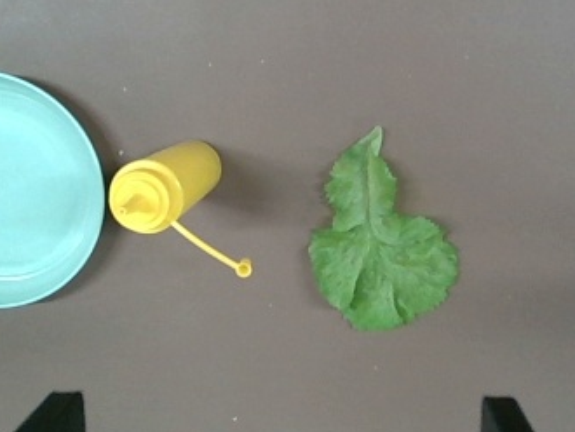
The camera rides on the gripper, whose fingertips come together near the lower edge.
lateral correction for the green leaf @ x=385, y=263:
right
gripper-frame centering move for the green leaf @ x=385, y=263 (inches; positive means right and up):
(2, -3)
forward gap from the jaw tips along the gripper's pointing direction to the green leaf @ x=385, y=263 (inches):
15
